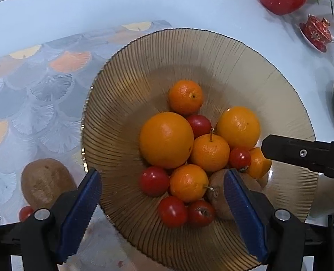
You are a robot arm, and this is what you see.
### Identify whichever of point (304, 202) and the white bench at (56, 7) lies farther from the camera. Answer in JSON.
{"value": "white bench at (56, 7)"}

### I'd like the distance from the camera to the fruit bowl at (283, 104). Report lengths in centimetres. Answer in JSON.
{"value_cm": 25.9}

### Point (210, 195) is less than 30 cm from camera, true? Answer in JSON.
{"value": true}

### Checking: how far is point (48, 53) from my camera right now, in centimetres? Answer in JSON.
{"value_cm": 25.8}

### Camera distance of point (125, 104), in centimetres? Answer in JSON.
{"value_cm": 23.8}

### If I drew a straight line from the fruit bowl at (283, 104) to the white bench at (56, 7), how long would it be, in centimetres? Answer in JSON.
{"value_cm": 41.4}

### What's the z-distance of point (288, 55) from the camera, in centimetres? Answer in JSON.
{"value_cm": 43.0}

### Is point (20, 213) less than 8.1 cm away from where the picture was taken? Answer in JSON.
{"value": false}

